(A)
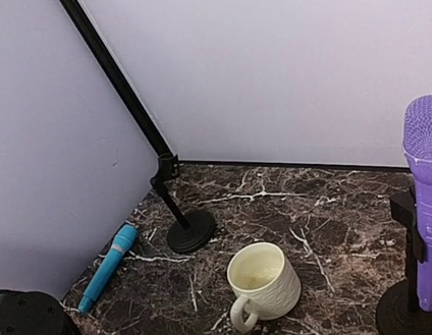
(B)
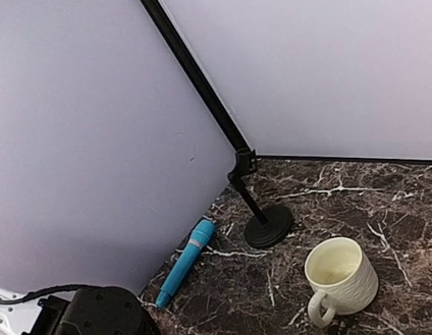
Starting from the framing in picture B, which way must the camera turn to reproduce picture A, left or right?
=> Right
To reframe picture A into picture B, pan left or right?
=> Left
